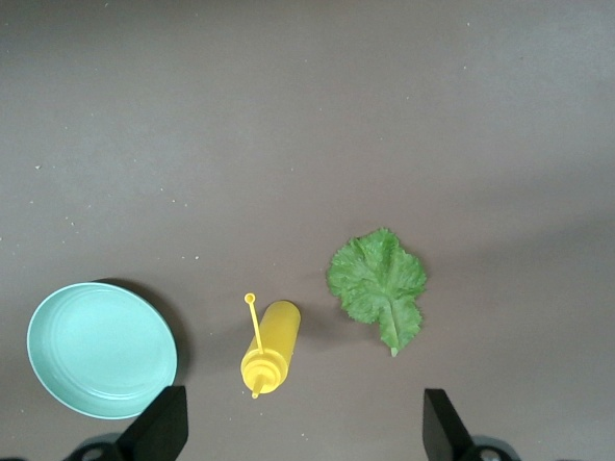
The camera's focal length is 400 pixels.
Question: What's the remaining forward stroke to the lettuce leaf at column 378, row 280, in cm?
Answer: ~35 centimetres.

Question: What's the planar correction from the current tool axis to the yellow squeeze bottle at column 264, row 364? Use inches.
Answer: Left: 2 inches; down: 3 inches.

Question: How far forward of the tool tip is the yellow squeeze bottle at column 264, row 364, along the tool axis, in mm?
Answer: ~221 millimetres.

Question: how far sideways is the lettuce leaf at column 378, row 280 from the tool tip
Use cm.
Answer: Right: 7 centimetres.

